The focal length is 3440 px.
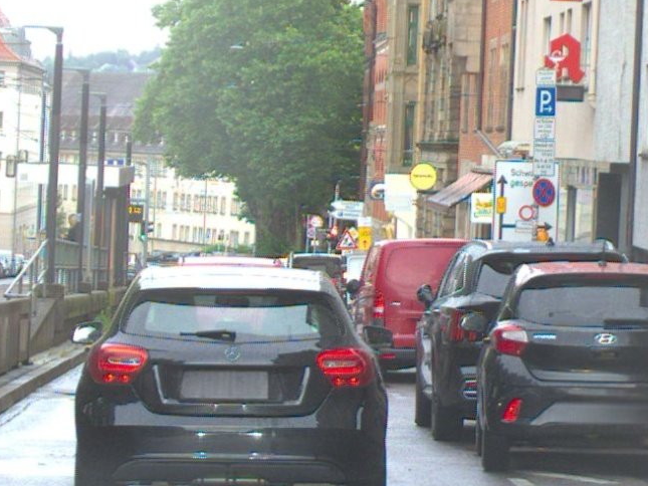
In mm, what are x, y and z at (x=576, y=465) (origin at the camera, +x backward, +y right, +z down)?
(-23768, 1745, 1525)

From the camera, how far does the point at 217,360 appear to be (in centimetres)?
1845

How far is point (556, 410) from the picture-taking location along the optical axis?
23790mm

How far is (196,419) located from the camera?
60.8 feet

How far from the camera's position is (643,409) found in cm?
2369

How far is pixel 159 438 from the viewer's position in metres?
18.5

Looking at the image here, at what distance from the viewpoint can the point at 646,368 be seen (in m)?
23.8

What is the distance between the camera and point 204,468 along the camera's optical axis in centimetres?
1862

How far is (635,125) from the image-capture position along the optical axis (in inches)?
2207

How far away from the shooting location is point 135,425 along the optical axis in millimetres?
18583
